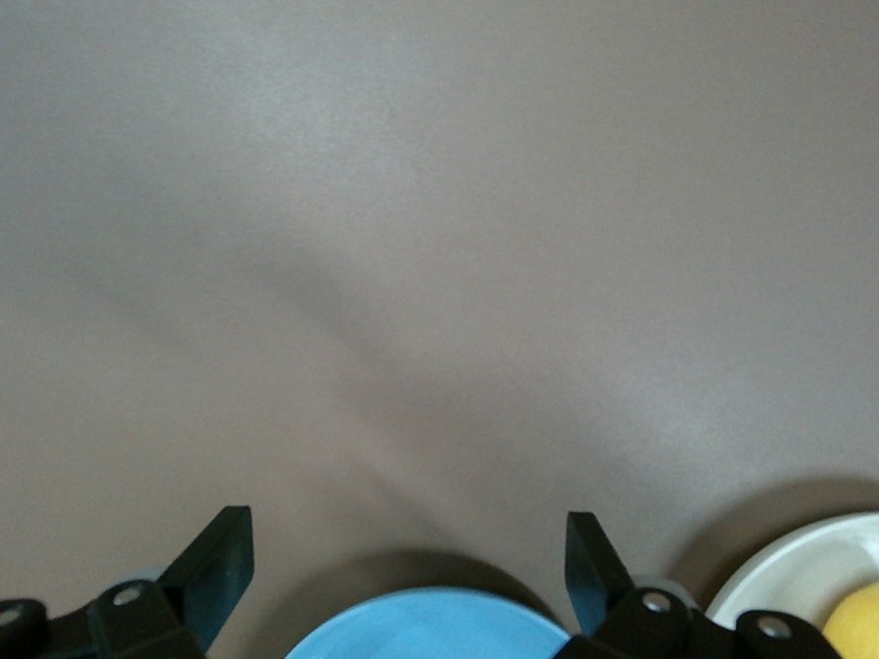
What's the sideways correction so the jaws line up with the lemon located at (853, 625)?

8.5 in to the right, more or less.

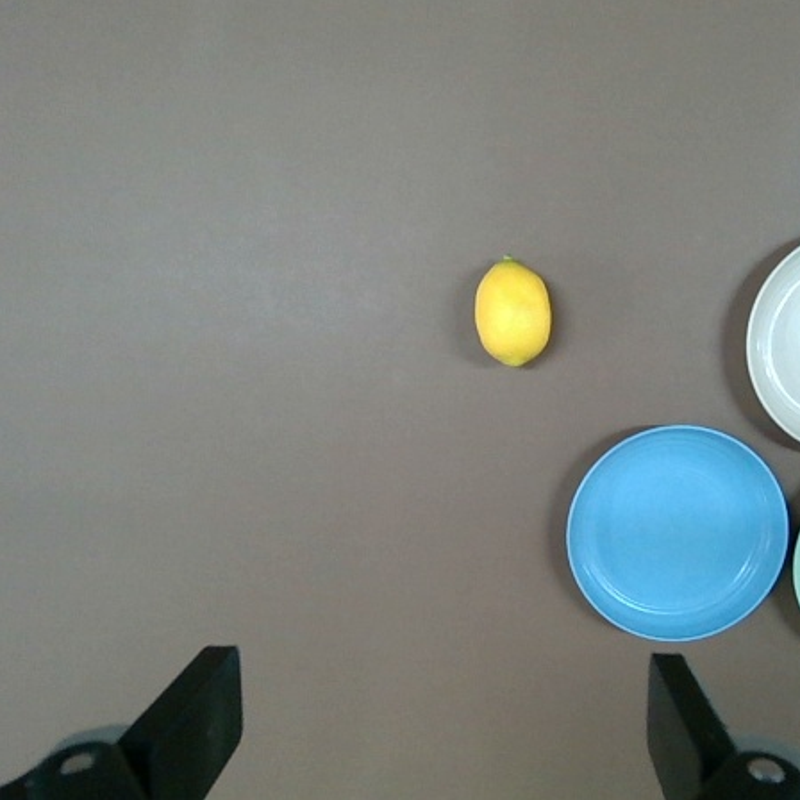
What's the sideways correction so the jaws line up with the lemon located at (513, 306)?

1.1 in to the right, more or less.

